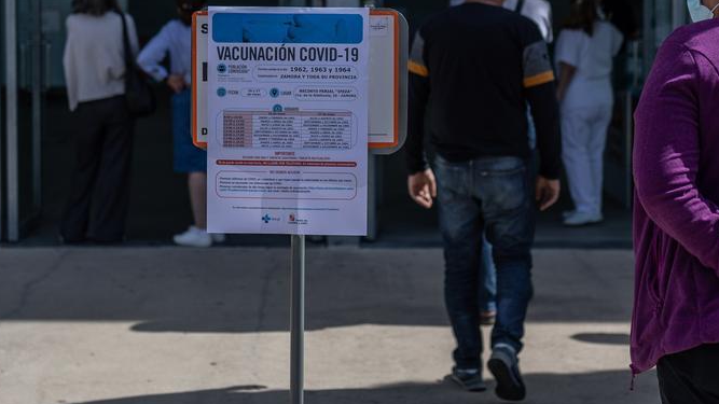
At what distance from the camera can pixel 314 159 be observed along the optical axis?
3980 mm

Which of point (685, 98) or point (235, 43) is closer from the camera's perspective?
point (685, 98)

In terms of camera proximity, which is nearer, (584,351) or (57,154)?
(584,351)

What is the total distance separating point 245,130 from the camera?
157 inches

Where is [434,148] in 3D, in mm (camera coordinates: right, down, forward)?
(293, -210, 6358)

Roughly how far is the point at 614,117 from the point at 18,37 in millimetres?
5253

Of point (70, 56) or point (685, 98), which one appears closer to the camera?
point (685, 98)

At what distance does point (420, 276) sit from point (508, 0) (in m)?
2.08

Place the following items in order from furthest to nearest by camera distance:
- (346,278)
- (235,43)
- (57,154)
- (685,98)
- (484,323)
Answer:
(57,154) > (346,278) > (484,323) > (235,43) > (685,98)

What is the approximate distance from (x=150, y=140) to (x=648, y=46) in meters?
9.93

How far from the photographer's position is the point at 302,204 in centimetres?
399

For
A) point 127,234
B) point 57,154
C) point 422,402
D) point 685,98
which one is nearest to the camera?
point 685,98

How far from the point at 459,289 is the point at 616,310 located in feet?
6.71

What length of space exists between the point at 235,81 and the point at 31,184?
23.4ft

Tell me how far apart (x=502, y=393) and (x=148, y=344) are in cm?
191

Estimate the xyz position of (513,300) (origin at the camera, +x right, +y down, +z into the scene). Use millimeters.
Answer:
(589, 375, 6258)

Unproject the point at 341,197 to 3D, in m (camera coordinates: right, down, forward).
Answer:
(-0.04, -0.01, 3.99)

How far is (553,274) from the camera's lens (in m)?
9.24

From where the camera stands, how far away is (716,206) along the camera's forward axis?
316 cm

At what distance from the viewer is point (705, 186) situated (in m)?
3.20

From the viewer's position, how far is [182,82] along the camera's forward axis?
10270 millimetres

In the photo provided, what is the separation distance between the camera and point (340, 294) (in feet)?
27.9

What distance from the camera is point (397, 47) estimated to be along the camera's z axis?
158 inches
